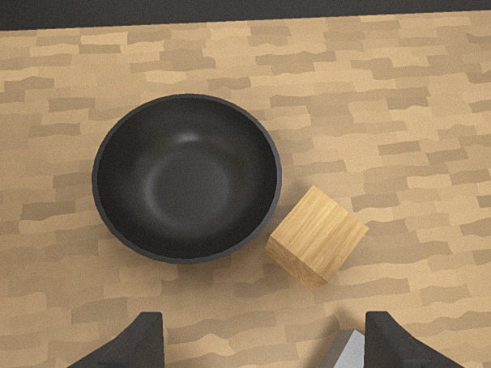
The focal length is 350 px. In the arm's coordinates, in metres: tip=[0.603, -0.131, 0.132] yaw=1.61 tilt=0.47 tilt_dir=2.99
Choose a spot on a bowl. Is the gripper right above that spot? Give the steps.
Bowl: at (186, 179)
Where the gripper would land: (250, 337)
Error right in the image ≈ -0.042 m
Error up in the image ≈ 0.097 m
Image right, in the arm's axes = (cos(yaw), sin(yaw)) = (cos(1.61), sin(1.61)) = (-0.039, 0.999)
Image up, in the arm's axes = (-sin(yaw), cos(yaw)) = (-0.999, -0.039)
Move = error right × image right + error up × image up = -0.042 × (-0.039, 0.999) + 0.097 × (-0.999, -0.039) = (-0.095, -0.046) m
Target = tip + move = (0.603, -0.131) + (-0.095, -0.046) = (0.508, -0.177) m
Length of the move = √((-0.095)² + (-0.046)²) = 0.106 m
Lined up (within 0.02 m)? 0.106 ≥ 0.02, so no
